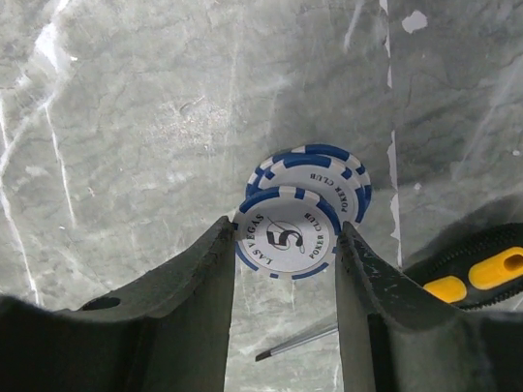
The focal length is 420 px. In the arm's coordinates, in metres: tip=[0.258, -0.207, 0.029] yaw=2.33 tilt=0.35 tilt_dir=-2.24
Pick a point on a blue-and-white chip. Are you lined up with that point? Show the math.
Blue-and-white chip: at (286, 222)
Going straight down, the gripper lands at: (289, 227)
Error right in the picture: about -0.001 m
Error up in the picture: about 0.005 m
Picture right, in the arm's axes = (cos(yaw), sin(yaw)) = (cos(2.33), sin(2.33)) = (-0.688, 0.725)
Picture up, in the arm's axes = (-sin(yaw), cos(yaw)) = (-0.725, -0.688)
Move = error right * picture right + error up * picture up = -0.001 * (-0.688, 0.725) + 0.005 * (-0.725, -0.688) = (-0.003, -0.004) m
Target = tip + move = (0.258, -0.207) + (-0.003, -0.004) = (0.255, -0.211) m
Length of the move = sqrt((-0.003)^2 + (-0.004)^2) = 0.005 m
Lined up (within 0.02 m)? 0.005 < 0.02, so yes
